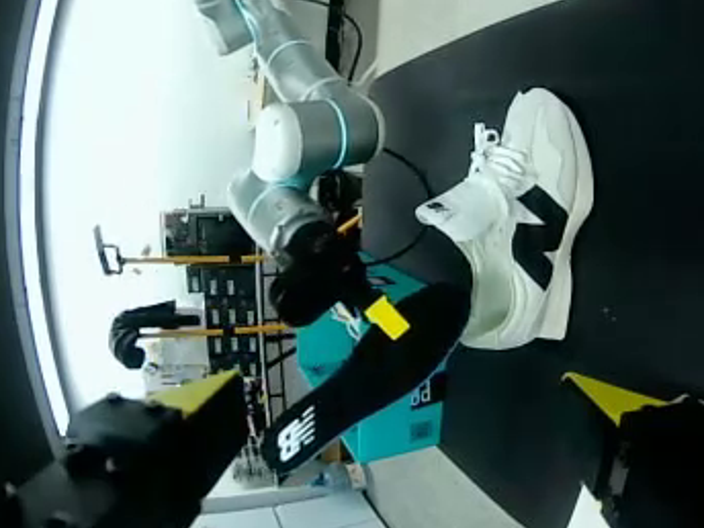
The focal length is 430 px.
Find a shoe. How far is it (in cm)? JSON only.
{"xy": [520, 207], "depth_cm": 42.2}
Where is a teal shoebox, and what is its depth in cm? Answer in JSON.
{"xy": [408, 424], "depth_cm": 66.9}
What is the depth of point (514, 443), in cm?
53.3
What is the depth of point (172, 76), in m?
2.867
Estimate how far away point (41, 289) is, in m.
2.448
